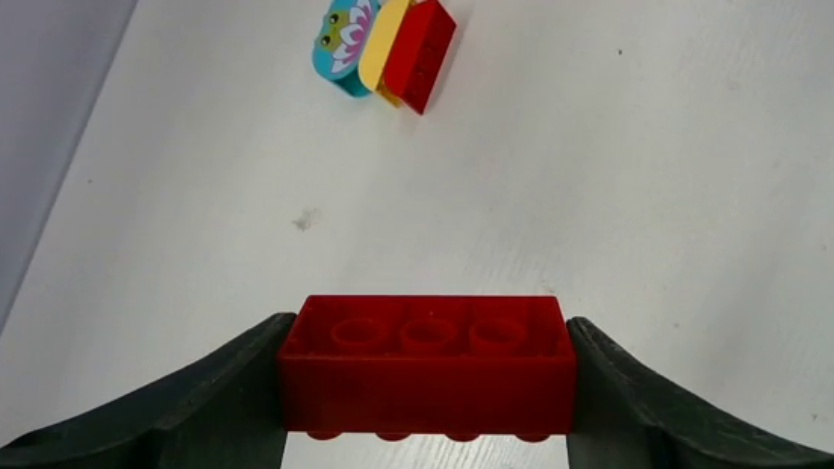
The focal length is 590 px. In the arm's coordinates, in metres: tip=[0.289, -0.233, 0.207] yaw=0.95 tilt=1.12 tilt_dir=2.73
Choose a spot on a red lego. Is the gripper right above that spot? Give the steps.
Red lego: at (392, 368)
Going straight down, the gripper lands at: (423, 331)
Offset right in the picture: about 0.004 m
Offset up in the picture: about -0.009 m
Picture right, in the arm's axes = (cos(yaw), sin(yaw)) = (cos(0.95), sin(0.95)) = (0.582, 0.813)
Picture up, in the arm's axes = (-sin(yaw), cos(yaw)) = (-0.813, 0.582)
Move = offset right * picture right + offset up * picture up = 0.004 * (0.582, 0.813) + (-0.009) * (-0.813, 0.582) = (0.010, -0.002) m
New position = tip + move = (0.289, -0.233) + (0.010, -0.002) = (0.299, -0.235) m
Distance to move = sqrt(0.010^2 + (-0.002)^2) = 0.010 m
Lined up (within 0.02 m)? 0.010 < 0.02, so yes
